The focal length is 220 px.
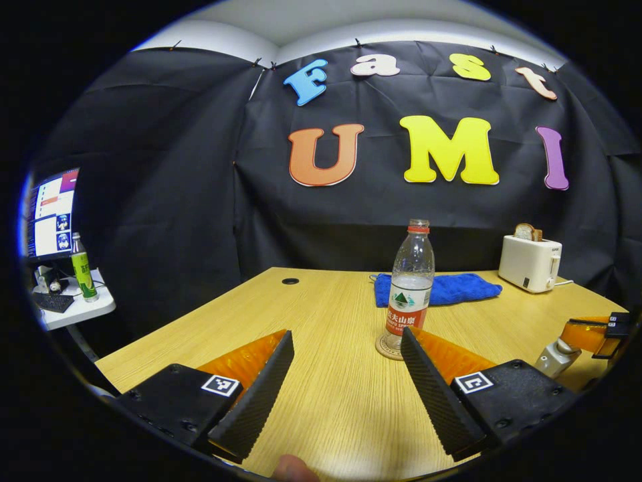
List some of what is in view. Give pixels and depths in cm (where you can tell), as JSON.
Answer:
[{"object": "wooden table", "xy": [324, 314], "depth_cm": 40.5}, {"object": "monitor", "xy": [50, 214]}, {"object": "green bottle", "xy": [81, 268]}, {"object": "round cork coaster", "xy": [384, 349], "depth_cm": 26.5}, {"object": "clear water bottle", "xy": [410, 284]}]

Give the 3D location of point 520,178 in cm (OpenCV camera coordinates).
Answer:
(68.2, -26.3, 46.8)

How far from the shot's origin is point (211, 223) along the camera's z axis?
75.3cm

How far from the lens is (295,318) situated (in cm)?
38.8

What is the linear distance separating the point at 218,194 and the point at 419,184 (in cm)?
74.7

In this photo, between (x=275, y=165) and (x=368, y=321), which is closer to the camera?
(x=368, y=321)

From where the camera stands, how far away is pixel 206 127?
0.66 metres

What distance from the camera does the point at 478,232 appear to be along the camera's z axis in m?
0.56

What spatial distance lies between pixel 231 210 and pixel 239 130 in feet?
1.39

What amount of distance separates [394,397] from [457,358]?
15.5 centimetres

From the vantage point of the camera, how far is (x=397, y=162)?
2.100 ft

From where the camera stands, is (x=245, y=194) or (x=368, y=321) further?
(x=245, y=194)

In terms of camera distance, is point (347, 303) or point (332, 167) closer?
point (347, 303)

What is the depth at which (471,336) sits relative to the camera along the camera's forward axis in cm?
25.8

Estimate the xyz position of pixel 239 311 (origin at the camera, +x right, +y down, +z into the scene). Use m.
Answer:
(-0.179, 0.169, 0.415)

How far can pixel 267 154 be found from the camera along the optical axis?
0.80 meters

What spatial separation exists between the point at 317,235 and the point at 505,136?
0.83 m

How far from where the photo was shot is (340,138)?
0.70 m
